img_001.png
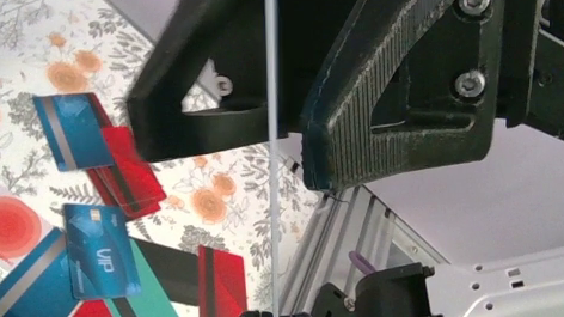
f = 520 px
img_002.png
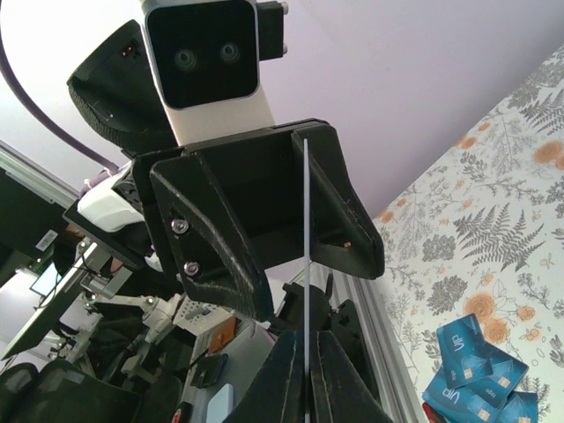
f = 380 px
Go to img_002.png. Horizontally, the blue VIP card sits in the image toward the right.
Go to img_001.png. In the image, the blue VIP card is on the left.
